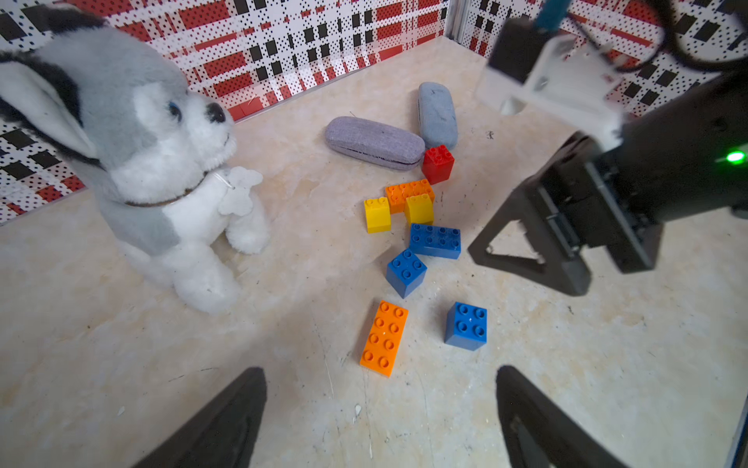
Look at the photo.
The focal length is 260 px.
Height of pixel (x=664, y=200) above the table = 199 mm
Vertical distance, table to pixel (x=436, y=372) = 0 mm
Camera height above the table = 298 mm
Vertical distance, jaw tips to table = 191 mm
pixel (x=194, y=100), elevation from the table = 176 mm
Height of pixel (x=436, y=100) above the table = 37 mm
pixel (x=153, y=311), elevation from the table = 0 mm
